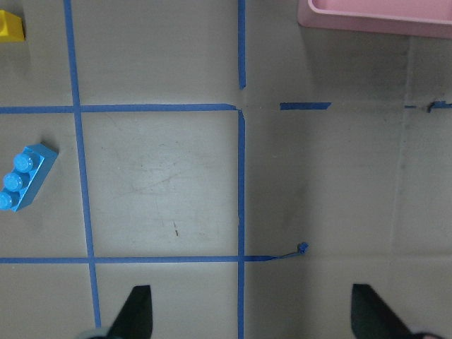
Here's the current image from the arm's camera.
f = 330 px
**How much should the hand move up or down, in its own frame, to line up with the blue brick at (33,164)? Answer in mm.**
up: 33 mm

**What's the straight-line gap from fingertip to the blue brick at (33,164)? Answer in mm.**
413 mm

